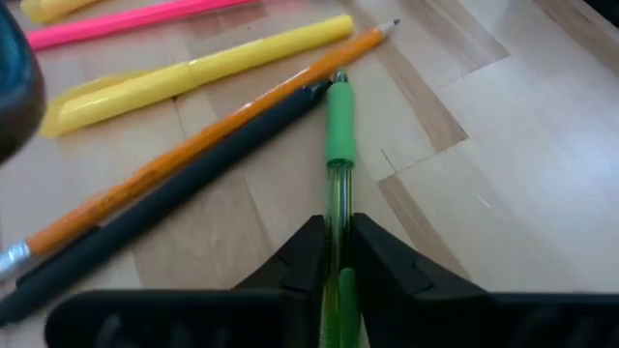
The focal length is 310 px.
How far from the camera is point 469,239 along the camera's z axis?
0.091m

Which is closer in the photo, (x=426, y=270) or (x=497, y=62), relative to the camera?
(x=426, y=270)

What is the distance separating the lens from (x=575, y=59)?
0.358ft

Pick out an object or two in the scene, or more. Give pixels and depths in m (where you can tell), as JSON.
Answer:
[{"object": "dark pen", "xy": [174, 197]}, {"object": "green pen", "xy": [339, 126], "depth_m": 0.091}, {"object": "yellow marker", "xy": [214, 66]}, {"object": "orange pencil", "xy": [222, 122]}]

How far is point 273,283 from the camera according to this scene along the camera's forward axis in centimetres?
6.1

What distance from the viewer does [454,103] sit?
0.105 metres

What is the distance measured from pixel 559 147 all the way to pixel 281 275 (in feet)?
0.319

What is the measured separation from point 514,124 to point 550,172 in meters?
0.019

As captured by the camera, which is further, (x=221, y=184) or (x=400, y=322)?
(x=221, y=184)

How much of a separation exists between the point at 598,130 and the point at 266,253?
11.3 centimetres

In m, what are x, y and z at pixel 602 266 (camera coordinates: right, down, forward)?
(0.081, 0.025, 0.087)

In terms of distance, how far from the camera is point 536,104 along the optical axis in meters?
0.104

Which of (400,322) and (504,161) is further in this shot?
(504,161)

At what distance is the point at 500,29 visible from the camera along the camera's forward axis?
11.4 centimetres

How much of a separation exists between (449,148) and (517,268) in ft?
0.131

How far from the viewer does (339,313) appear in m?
0.082

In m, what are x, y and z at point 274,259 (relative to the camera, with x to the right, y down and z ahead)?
(-0.009, 0.019, 0.074)

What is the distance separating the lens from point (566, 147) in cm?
9.9
